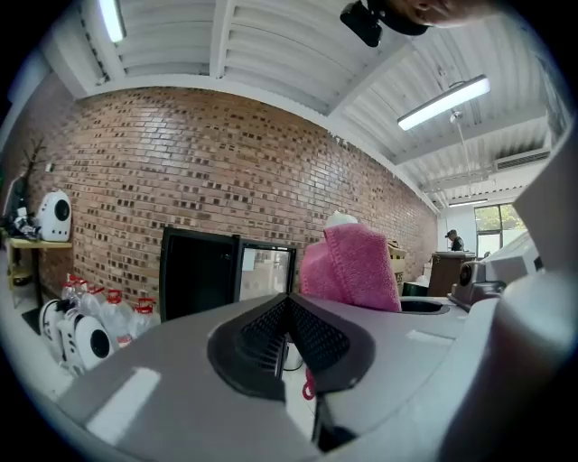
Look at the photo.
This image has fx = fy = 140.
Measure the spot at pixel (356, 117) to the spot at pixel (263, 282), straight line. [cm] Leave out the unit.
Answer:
211.2
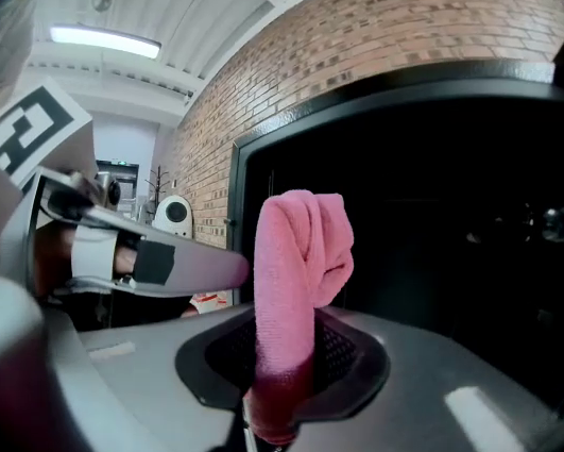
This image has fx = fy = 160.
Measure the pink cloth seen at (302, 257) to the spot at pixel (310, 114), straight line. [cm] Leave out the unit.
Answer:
10.6
